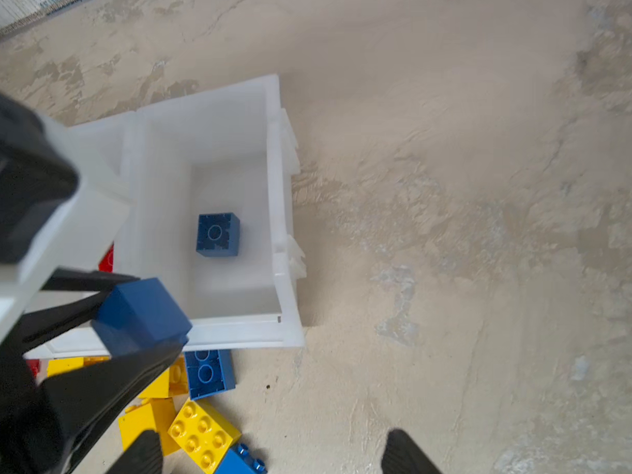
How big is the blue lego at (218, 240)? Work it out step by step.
Physical span ~ 3.6 cm
Endpoints: (218, 213), (218, 256)
Span in the image = 256 - 213 = 43 px
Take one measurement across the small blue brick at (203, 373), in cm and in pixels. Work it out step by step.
Physical span ~ 3.8 cm
Endpoints: (187, 376), (233, 369)
Span in the image = sqrt((233 - 187)**2 + (376 - 369)**2) = 47 px
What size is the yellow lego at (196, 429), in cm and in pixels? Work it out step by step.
Physical span ~ 4.7 cm
Endpoints: (178, 413), (224, 453)
Span in the image = sqrt((224 - 178)**2 + (453 - 413)**2) = 61 px
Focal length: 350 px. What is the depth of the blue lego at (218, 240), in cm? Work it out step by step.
Depth = focal length * physical span / span in the image = 350 * 3.6 / 43 = 29.3 cm
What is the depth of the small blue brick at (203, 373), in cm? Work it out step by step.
Depth = focal length * physical span / span in the image = 350 * 3.8 / 47 = 28.3 cm
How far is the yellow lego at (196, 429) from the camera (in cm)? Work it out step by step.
Depth = focal length * physical span / span in the image = 350 * 4.7 / 61 = 27.0 cm
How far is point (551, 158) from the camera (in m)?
0.263
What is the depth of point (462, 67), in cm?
29.9
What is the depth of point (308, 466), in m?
0.263
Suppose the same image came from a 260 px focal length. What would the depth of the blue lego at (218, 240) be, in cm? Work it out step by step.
Depth = focal length * physical span / span in the image = 260 * 3.6 / 43 = 21.8 cm
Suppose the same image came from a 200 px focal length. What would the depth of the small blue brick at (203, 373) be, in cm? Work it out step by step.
Depth = focal length * physical span / span in the image = 200 * 3.8 / 47 = 16.2 cm
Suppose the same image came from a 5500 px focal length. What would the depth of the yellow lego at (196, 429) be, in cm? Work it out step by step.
Depth = focal length * physical span / span in the image = 5500 * 4.7 / 61 = 423.8 cm
